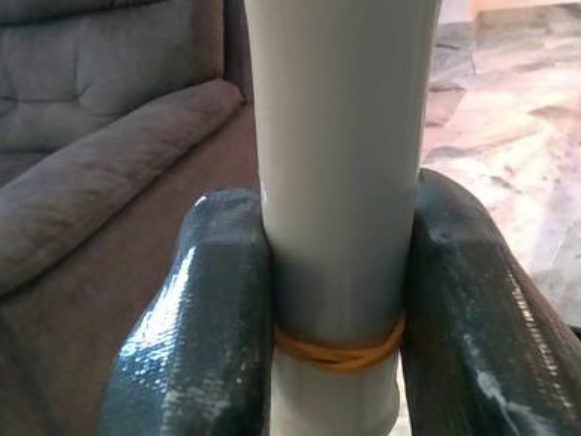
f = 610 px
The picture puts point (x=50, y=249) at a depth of 33.7 inches.
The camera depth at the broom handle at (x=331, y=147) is 2.8 inches.
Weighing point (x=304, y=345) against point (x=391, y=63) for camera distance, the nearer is point (x=391, y=63).
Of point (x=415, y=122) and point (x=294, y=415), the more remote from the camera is point (x=294, y=415).
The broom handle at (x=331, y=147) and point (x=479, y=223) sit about 1.1 inches from each other.
